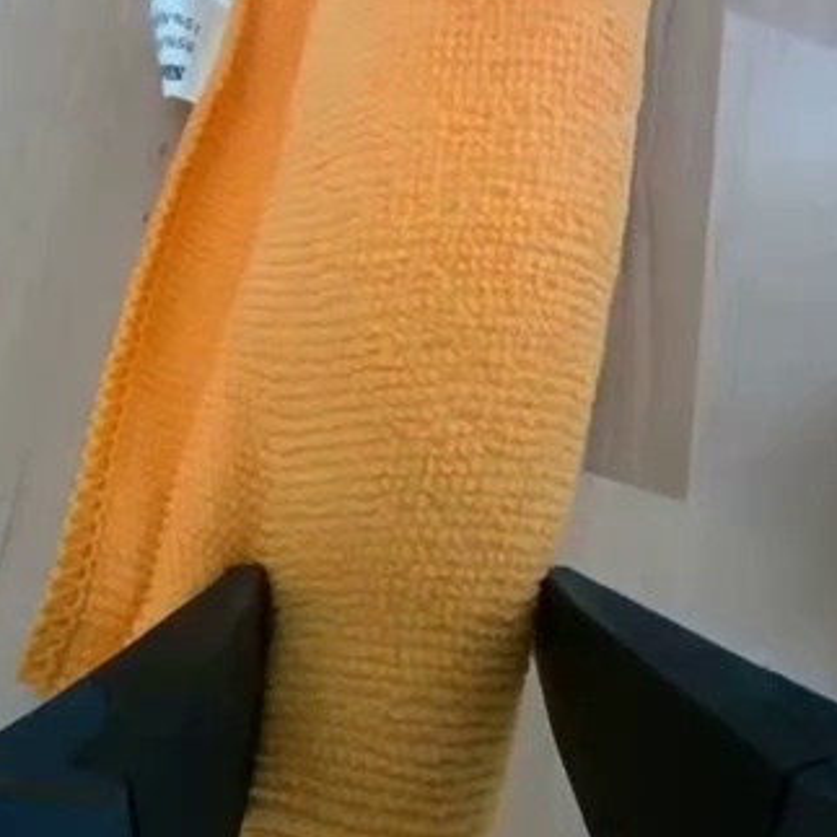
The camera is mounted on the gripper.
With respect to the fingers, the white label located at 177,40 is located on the left.
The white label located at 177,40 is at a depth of 12 cm.
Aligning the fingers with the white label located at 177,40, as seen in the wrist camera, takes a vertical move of 7 cm up.
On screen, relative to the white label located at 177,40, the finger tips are lower.
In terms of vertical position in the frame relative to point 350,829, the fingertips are further up.
